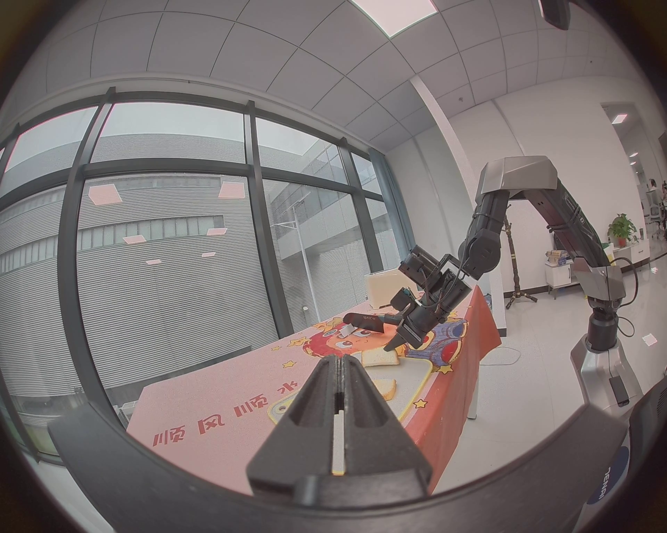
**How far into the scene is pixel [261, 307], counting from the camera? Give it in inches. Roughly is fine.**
53 inches

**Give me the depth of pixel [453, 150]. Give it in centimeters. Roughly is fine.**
135 centimeters

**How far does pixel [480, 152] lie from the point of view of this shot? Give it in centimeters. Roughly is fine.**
183 centimeters

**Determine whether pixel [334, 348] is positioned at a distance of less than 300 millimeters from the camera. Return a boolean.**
false

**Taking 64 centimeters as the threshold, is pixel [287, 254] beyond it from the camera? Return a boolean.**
true

